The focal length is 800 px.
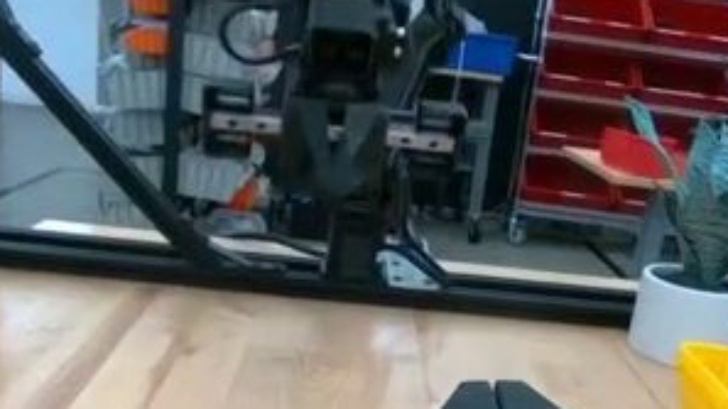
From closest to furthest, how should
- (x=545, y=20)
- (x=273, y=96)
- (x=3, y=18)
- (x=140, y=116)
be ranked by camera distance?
(x=273, y=96) < (x=3, y=18) < (x=140, y=116) < (x=545, y=20)

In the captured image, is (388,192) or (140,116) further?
(140,116)

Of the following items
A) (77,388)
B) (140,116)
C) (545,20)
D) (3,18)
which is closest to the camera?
(77,388)

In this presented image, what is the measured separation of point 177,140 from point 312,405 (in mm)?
2380

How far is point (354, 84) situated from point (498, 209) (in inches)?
158.88

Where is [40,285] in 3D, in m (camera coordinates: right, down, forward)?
(-0.284, 0.073, 0.716)

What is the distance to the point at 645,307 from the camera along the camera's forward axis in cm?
69.2

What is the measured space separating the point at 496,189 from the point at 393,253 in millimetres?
3747

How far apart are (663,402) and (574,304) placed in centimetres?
17.7

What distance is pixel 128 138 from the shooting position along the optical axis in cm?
282.5

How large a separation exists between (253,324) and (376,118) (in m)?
0.229

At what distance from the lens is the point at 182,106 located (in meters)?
2.699

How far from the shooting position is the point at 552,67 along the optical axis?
4.312 meters

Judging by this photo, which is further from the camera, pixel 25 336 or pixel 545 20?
pixel 545 20

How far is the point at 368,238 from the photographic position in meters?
0.757

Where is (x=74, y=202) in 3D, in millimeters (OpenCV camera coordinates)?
(-1425, -3, 4054)

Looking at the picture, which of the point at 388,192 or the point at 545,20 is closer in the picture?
the point at 388,192

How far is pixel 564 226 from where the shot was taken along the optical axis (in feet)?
15.084

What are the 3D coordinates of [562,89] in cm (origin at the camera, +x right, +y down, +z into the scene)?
(106.3, -60.7, 425.9)

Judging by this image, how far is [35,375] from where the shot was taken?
0.538 meters

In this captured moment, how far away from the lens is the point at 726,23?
425.1 centimetres

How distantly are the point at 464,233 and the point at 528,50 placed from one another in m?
1.058

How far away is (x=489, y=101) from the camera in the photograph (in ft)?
13.932
